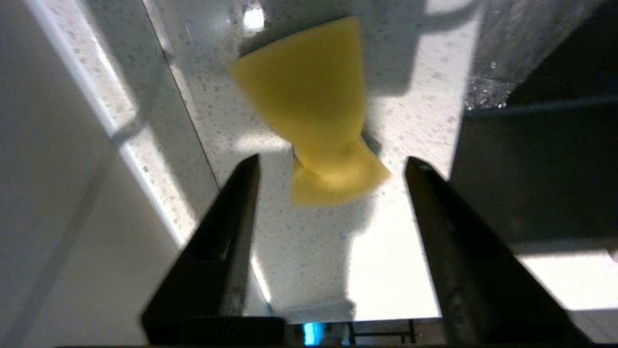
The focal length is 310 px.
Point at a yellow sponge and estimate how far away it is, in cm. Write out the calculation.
Position in the image: (309, 96)
Opposite edges: (290, 35), (347, 201)
Size in pixels = sqrt((347 - 290)**2 + (201 - 35)**2) = 176 px
Real size ~ 9.9 cm
Depth = focal length * real size / size in pixels = 310 * 9.9 / 176 = 17.4 cm
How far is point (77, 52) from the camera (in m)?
0.128
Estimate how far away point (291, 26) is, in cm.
15.5
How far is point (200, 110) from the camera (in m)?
0.185
